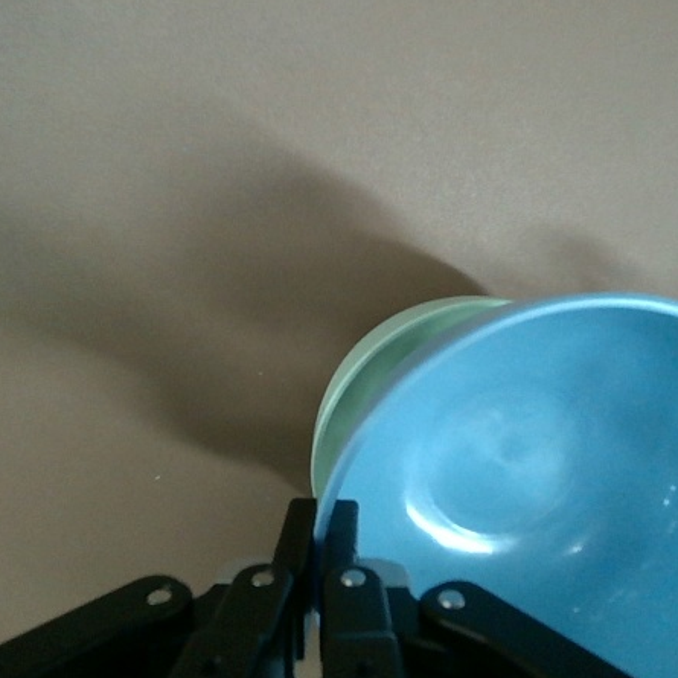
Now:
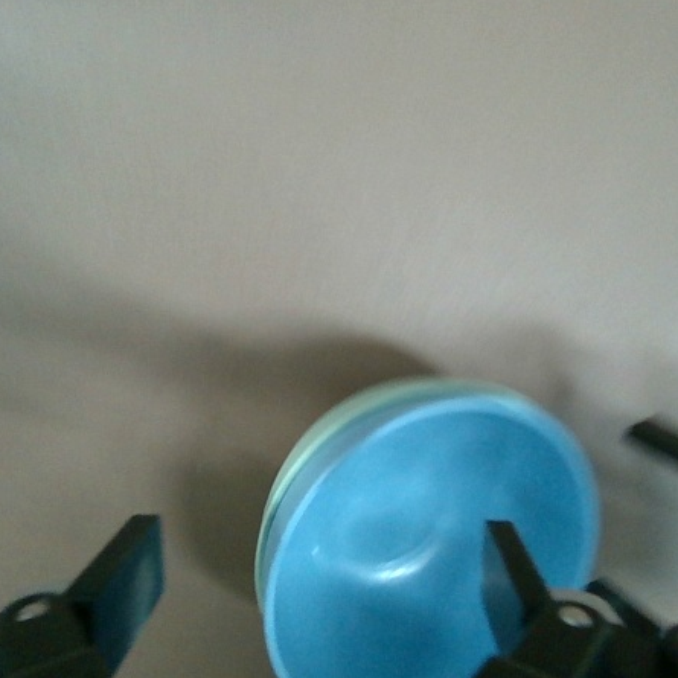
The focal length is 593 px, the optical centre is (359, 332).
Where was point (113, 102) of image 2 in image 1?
[191, 24]
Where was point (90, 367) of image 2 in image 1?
[164, 279]
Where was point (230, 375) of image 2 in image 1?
[290, 292]
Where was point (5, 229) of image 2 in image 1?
[89, 145]
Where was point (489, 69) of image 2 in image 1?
[552, 0]
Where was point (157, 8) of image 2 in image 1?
out of view
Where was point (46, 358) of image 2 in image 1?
[124, 269]
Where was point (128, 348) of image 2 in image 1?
[199, 262]
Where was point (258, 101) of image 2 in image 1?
[328, 27]
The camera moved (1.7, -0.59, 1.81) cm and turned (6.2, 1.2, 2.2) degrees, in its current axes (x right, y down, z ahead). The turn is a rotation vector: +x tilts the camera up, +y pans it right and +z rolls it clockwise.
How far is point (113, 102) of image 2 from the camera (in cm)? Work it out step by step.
Same point in image 1: (191, 24)
Lens distortion: small
Without the rotation = (191, 24) rotated by (-6.2, -1.2, -2.2) degrees = (176, 106)
Disparity in x = 176 - 113 = 63 px
Pixels from centre = 176 - 359 = -183 px
Depth = (focal length · move right - pixels from centre · move ahead) / disparity = (593 · 1.7 - (-183) · 1.81) / 63 = (1008.1 - (-331.23)) / 63 = 1339.33 / 63 = 21.3 cm
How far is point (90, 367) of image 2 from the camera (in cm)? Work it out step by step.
Same point in image 1: (164, 279)
Lens distortion: small
Without the rotation = (164, 279) rotated by (-6.2, -1.2, -2.2) degrees = (150, 351)
Disparity in x = 150 - 90 = 60 px
Pixels from centre = 150 - 359 = -209 px
Depth = (focal length · move right - pixels from centre · move ahead) / disparity = (593 · 1.7 - (-209) · 1.81) / 60 = (1008.1 - (-378.29)) / 60 = 1386.39 / 60 = 23.1 cm
